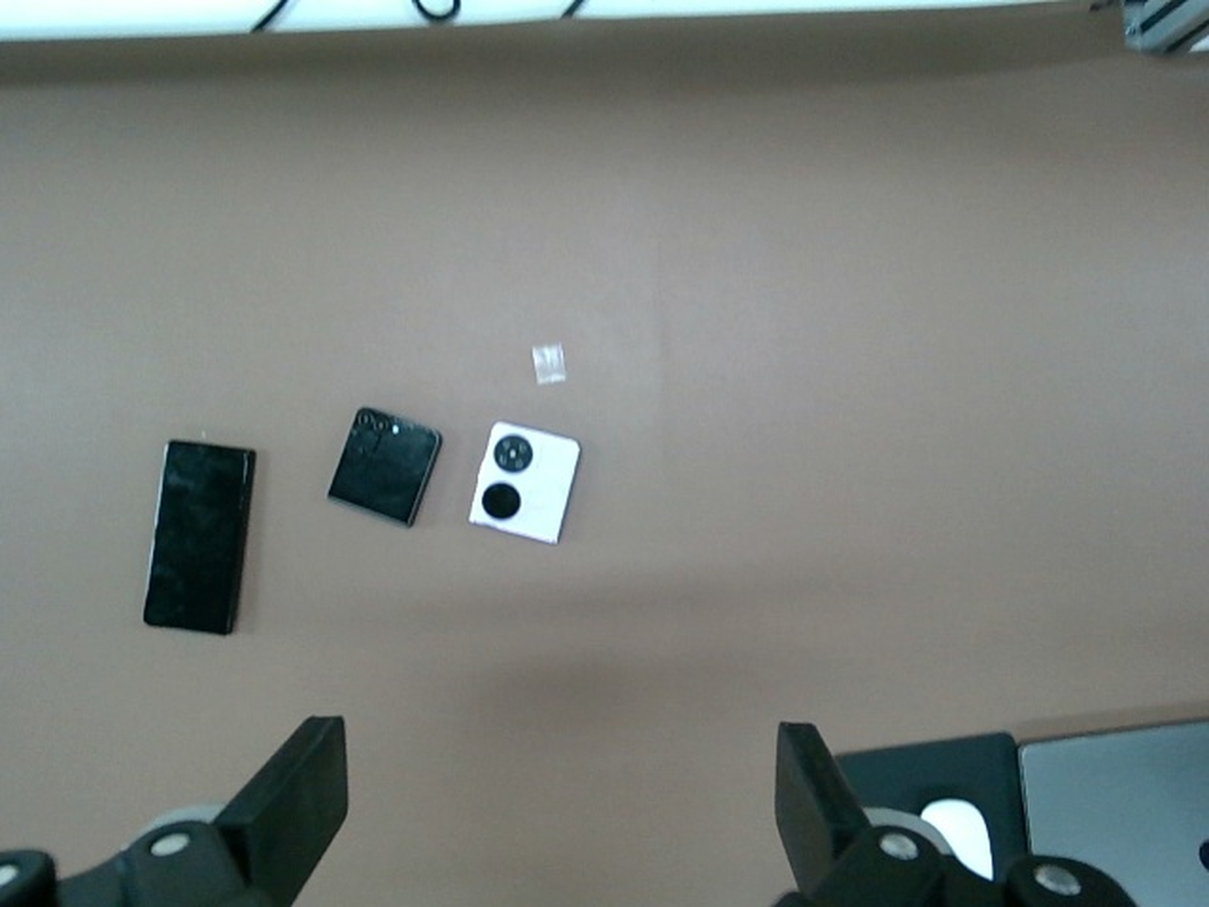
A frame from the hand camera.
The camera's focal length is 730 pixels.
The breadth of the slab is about 7.4 cm.
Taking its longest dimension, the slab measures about 15.8 cm.
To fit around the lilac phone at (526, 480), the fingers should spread 7.6 cm.
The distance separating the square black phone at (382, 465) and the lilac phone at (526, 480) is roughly 11.8 cm.
